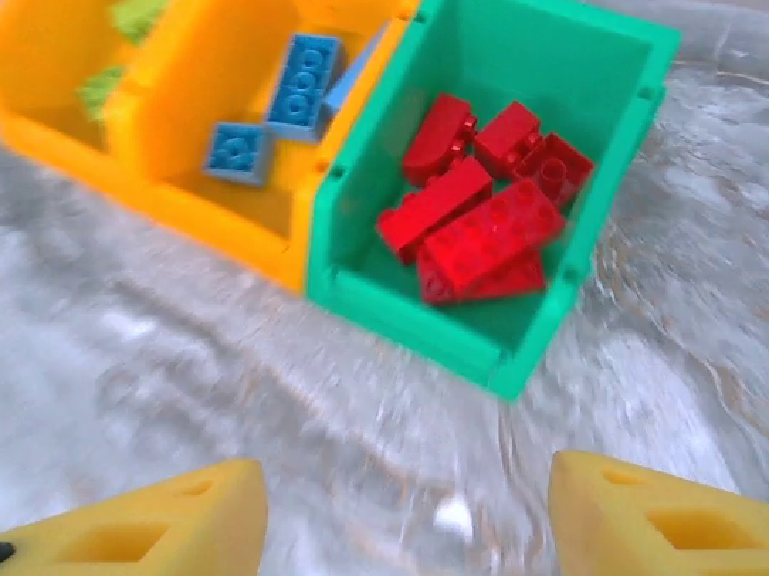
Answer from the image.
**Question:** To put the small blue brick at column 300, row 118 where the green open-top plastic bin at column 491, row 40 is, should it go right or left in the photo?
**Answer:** right

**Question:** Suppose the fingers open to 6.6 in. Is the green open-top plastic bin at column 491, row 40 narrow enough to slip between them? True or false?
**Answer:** True.

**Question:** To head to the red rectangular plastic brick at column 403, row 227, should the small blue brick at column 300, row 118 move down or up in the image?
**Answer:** down

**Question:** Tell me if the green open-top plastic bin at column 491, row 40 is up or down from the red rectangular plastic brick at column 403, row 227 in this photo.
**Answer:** up

